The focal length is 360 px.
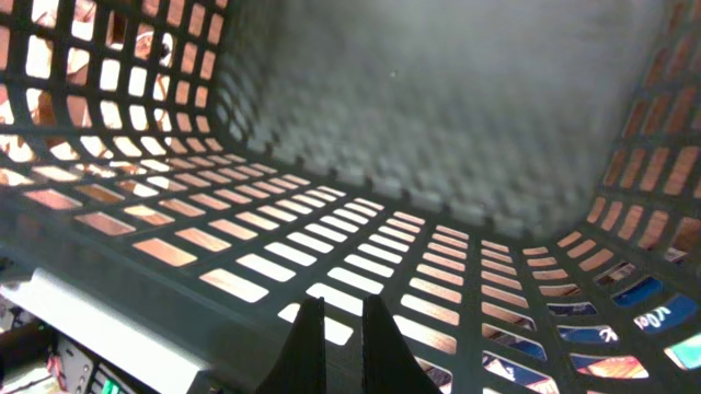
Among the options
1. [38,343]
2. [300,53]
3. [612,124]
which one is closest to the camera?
[612,124]

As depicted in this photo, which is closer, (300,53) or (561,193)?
(561,193)

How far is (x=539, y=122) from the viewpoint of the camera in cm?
28.2

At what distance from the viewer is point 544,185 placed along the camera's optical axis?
0.932ft

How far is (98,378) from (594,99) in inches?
25.51

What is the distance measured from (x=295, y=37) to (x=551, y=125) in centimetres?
24.3

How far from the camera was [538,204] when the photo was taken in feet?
0.94

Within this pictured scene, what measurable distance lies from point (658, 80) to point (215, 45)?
0.37 metres

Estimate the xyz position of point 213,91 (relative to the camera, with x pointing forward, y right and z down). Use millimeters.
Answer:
(356, -135, -105)

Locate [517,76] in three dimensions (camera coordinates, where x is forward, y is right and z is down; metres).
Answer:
(0.285, 0.137, -0.096)

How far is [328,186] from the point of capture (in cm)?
32.2

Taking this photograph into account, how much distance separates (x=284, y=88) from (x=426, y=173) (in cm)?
16.4

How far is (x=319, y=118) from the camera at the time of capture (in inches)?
13.55

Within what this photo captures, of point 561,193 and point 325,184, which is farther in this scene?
point 325,184

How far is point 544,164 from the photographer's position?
283 millimetres

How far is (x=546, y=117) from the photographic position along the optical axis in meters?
0.28

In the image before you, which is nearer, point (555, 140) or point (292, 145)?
point (555, 140)

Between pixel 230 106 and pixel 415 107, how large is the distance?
0.623 feet

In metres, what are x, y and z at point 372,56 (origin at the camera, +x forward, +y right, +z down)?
(0.323, 0.024, -0.127)

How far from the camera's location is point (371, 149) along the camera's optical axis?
0.33 meters

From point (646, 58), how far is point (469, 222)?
0.565ft

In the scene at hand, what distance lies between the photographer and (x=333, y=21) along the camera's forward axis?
0.33 metres

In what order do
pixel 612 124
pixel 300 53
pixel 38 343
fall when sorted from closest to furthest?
pixel 612 124 < pixel 300 53 < pixel 38 343
